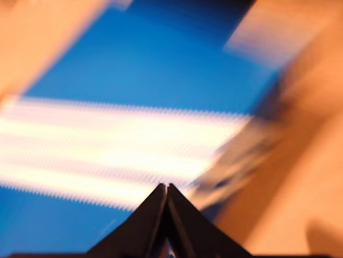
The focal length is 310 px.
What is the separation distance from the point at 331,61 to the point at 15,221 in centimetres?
36.2

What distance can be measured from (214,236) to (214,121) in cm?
15.2

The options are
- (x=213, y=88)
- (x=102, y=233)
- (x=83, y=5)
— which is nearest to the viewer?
(x=102, y=233)

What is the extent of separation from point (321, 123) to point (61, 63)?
280 mm

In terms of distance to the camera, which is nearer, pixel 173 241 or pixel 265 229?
pixel 173 241

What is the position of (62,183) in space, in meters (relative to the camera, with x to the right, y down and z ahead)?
(-0.085, 0.042, 0.239)

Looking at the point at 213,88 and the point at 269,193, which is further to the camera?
the point at 269,193

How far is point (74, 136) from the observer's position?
26.0 centimetres

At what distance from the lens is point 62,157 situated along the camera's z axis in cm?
25.2

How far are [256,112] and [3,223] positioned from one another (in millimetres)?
212

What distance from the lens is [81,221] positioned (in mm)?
218

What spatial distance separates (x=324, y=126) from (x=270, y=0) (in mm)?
210

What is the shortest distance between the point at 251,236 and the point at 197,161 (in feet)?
0.392

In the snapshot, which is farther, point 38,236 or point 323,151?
point 323,151

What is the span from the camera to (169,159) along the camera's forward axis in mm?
227

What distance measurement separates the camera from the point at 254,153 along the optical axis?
0.326m

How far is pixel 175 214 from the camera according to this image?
102mm

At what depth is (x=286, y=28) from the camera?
1.326 feet

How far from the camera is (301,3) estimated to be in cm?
41.7

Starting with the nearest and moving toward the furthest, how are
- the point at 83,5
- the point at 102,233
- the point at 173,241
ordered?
the point at 173,241
the point at 102,233
the point at 83,5

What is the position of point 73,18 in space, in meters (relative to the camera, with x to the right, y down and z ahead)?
(-0.176, -0.198, 0.545)

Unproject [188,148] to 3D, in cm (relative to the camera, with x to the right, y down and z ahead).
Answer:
(1.3, 1.4, 22.7)

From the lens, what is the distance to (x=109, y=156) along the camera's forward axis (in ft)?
0.791
